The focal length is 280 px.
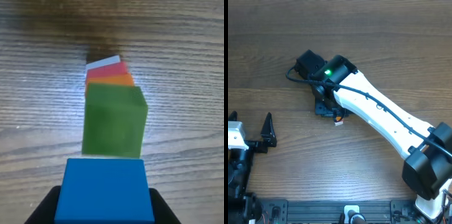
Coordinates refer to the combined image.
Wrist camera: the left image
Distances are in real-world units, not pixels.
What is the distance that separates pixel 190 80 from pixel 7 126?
6.00 inches

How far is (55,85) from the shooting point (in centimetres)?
21.4

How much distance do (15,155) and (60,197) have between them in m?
0.176

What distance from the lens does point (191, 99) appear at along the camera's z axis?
8.81 inches

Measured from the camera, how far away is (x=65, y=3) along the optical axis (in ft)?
0.631

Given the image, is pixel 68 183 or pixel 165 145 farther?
pixel 165 145

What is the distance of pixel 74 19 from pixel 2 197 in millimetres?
174

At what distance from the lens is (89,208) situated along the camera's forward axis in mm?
72

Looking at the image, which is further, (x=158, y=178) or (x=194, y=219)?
(x=194, y=219)

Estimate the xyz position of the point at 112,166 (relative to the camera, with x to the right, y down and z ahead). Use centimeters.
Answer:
(0.0, 1.7, 8.6)

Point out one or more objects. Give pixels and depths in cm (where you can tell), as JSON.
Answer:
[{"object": "blue cube", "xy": [104, 184], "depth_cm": 8.0}, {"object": "green cube", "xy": [114, 122]}]

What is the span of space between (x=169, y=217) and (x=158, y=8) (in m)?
0.161

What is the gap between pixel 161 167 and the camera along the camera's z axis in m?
0.247

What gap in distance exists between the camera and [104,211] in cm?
7.1

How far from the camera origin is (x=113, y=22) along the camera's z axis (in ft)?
0.652

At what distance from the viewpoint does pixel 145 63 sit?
21.1cm

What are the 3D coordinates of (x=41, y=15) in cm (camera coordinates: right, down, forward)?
(-4.9, -6.8, 19.5)

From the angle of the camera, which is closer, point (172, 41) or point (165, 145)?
point (172, 41)
